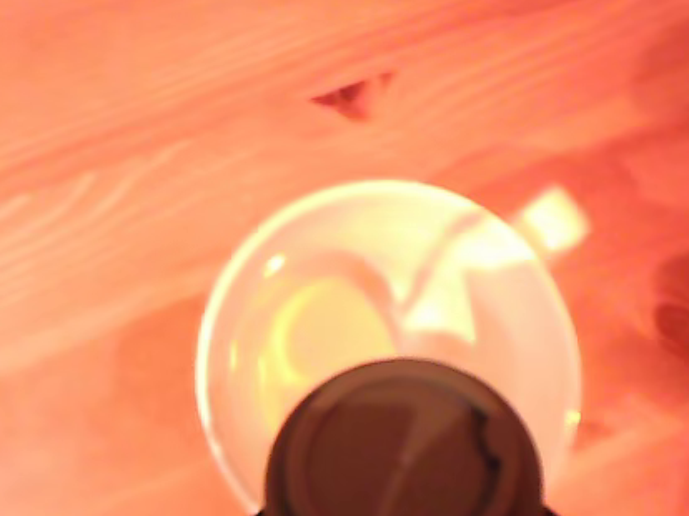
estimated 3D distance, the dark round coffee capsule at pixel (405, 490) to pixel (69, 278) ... 16.6 centimeters
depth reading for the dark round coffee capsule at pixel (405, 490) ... 9.3 centimeters
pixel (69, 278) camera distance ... 23.1 centimeters
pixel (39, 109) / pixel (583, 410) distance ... 19.7 centimeters
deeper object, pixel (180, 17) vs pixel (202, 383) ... pixel (180, 17)
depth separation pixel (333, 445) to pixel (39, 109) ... 14.2 centimeters
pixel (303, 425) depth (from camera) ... 10.0 centimeters
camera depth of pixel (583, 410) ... 24.2 centimeters
